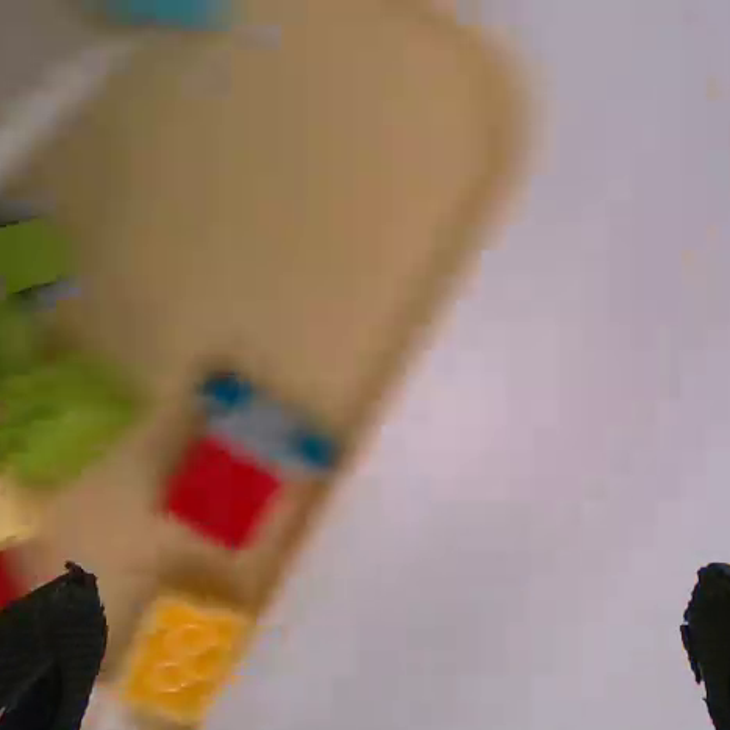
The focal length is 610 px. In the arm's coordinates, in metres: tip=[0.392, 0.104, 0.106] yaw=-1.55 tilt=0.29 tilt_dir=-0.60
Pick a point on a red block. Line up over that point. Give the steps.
Red block: pixel (221, 490)
Going straight down, the gripper lands at: (336, 398)
Gap right in the image ≈ -0.041 m
Gap up in the image ≈ -0.028 m
Image right, in the arm's axes = (cos(yaw), sin(yaw)) = (cos(-1.55), sin(-1.55)) = (0.021, -1.000)
Image up, in the arm's axes = (-sin(yaw), cos(yaw)) = (1.000, 0.021)
Move = gap right × image right + gap up × image up = -0.041 × (0.021, -1.000) + (-0.028) × (1.000, 0.021) = (-0.029, 0.040) m
Goal = tip + move = (0.392, 0.104) + (-0.029, 0.040) = (0.363, 0.144) m
Length of the move = √((-0.029)² + 0.040²) = 0.049 m
Lined up before moving (within 0.02 m)? 0.049 ≥ 0.02, so no
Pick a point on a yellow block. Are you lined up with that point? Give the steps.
Yellow block: pixel (183, 655)
Going straight down, the gripper lands at: (336, 398)
Gap right in the image ≈ -0.061 m
Gap up in the image ≈ -0.100 m
Image right, in the arm's axes = (cos(yaw), sin(yaw)) = (cos(-1.55), sin(-1.55)) = (0.021, -1.000)
Image up, in the arm's axes = (-sin(yaw), cos(yaw)) = (1.000, 0.021)
Move = gap right × image right + gap up × image up = -0.061 × (0.021, -1.000) + (-0.100) × (1.000, 0.021) = (-0.101, 0.059) m
Goal = tip + move = (0.392, 0.104) + (-0.101, 0.059) = (0.291, 0.163) m
Length of the move = √((-0.101)² + 0.059²) = 0.117 m
Lined up (within 0.02 m)? 0.117 ≥ 0.02, so no
